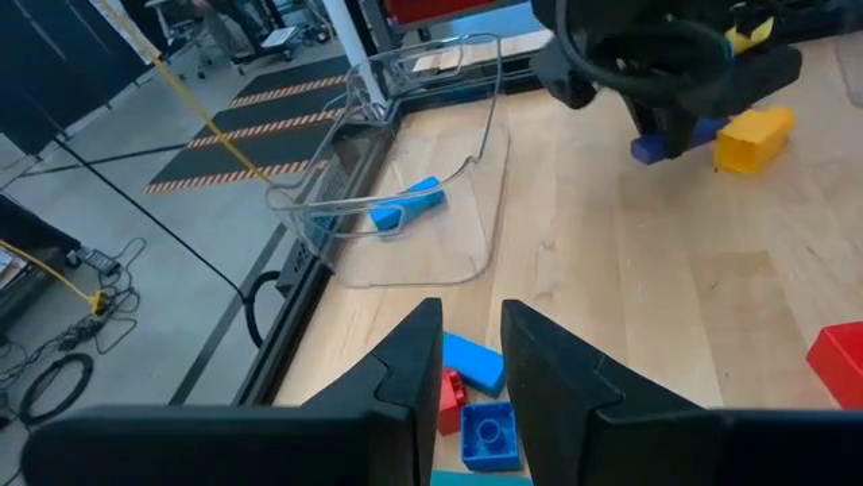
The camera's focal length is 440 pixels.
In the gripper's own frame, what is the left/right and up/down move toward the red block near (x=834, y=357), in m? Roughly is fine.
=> right: 0.19 metres, down: 0.07 metres
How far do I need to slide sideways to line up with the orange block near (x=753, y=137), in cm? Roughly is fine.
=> right: 23 centimetres
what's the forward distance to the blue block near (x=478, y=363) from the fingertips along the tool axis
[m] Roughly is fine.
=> 0.15 metres
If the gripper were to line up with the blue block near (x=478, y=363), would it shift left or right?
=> right
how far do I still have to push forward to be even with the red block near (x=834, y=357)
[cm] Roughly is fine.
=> 9 centimetres
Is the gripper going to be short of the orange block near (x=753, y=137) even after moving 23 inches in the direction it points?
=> no
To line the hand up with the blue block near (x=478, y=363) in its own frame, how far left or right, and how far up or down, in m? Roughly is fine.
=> right: 0.02 metres, down: 0.11 metres
